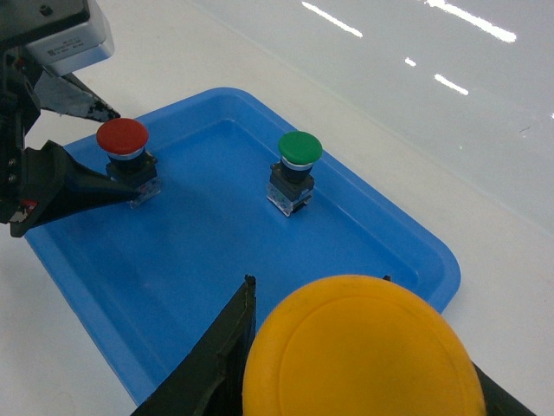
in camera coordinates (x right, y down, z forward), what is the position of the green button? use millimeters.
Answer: [18, -56, 291]
